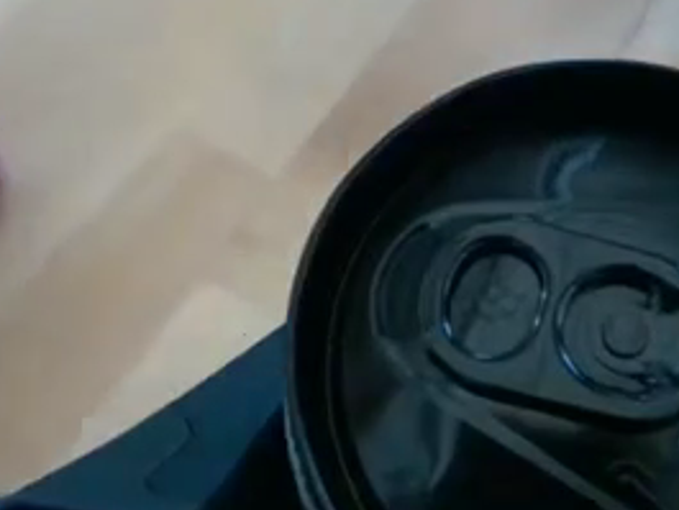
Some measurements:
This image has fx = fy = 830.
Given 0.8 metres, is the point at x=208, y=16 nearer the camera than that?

Yes

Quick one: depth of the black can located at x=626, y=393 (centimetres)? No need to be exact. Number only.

7

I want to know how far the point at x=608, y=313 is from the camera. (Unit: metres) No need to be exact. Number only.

0.07

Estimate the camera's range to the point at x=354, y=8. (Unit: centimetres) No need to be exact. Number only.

37

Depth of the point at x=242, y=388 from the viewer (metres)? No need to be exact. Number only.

0.08

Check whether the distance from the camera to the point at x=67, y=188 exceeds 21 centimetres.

Yes

